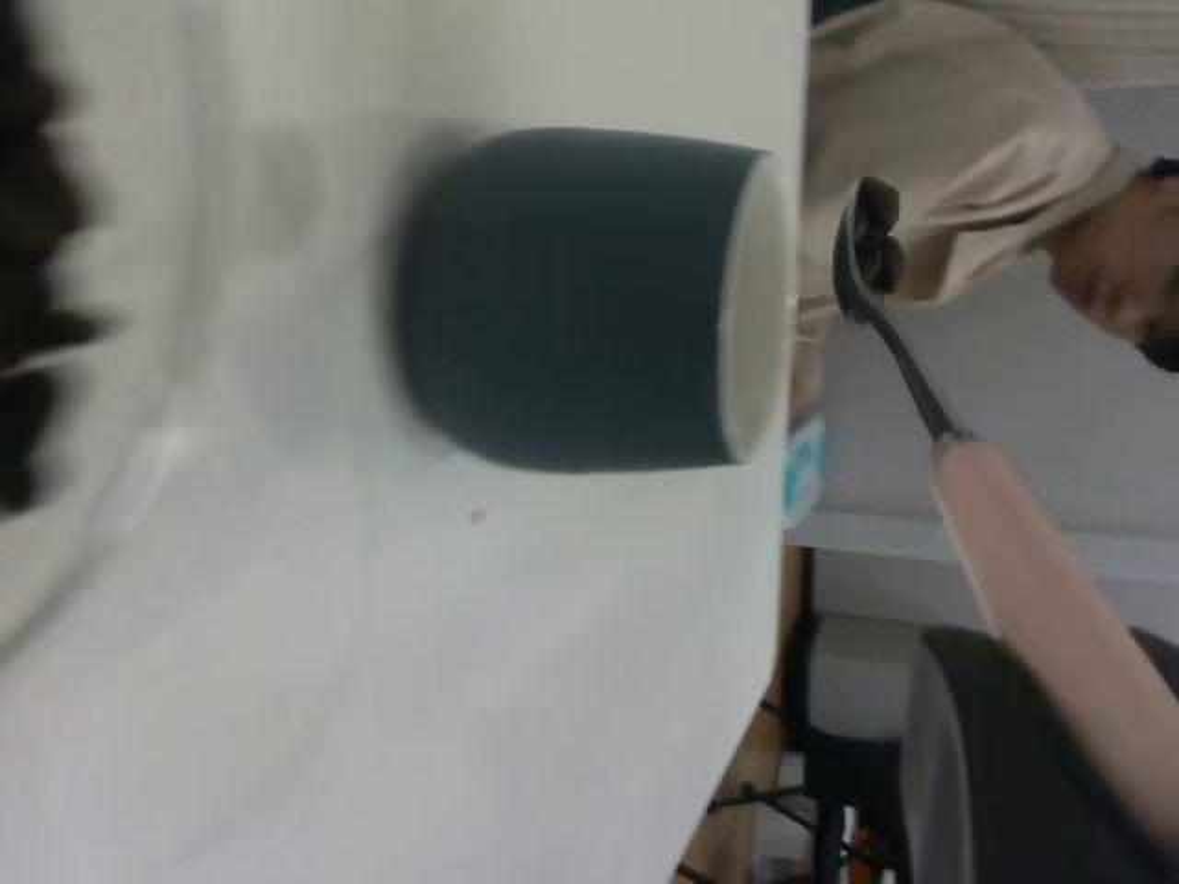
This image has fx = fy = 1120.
**Question:** Would the cup @ <571, 297> make it through a 300mm-wide passage? Write 1 for yes and 0 for no.
**Answer:** 1

**Question:** Can you tell how far the person @ <977, 166> is from the camera in mm? No need to be exact. Digits only.
**Answer:** 1050

**Question:** Find the distance between the cup @ <571, 297> and the camera. (Unit: mm) No need to be exact. Digits only.
**Answer:** 263

**Question:** How distant is the cup @ <571, 297> from the person @ <977, 166> in mm? No need to be exact. Digits only.
**Answer:** 892

